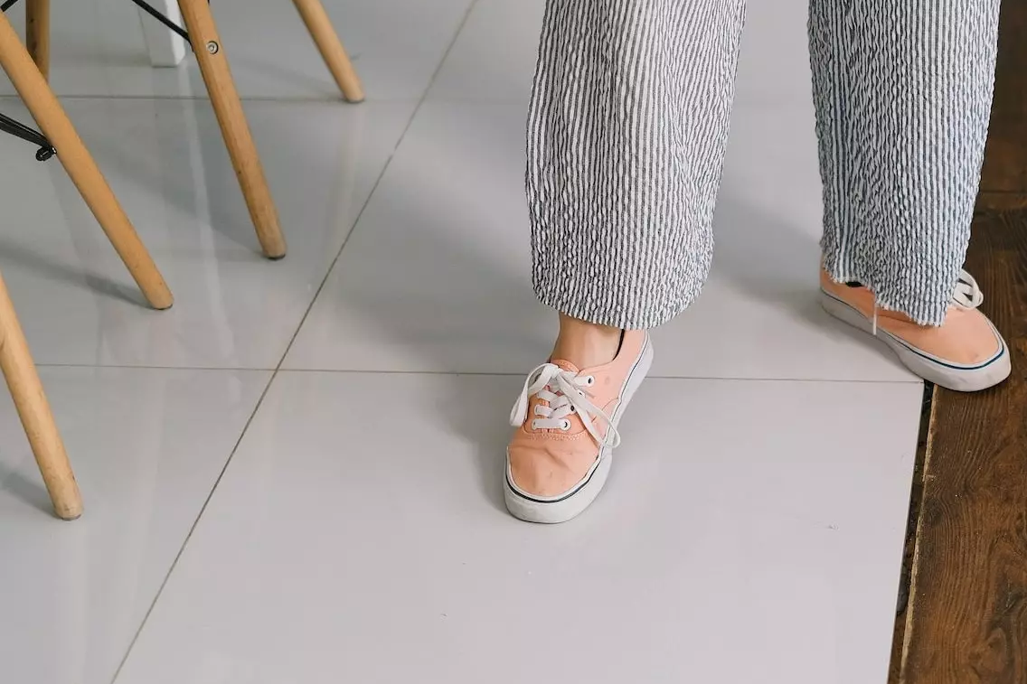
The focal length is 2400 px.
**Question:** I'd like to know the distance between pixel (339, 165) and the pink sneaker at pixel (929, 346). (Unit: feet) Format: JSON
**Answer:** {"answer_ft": 3.0}

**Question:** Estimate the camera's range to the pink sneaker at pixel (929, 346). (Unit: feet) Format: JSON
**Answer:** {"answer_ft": 8.8}

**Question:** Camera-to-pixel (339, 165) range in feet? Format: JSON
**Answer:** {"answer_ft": 10.2}

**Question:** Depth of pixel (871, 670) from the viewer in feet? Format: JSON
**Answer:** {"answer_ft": 7.8}

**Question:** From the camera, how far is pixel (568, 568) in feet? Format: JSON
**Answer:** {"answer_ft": 8.2}

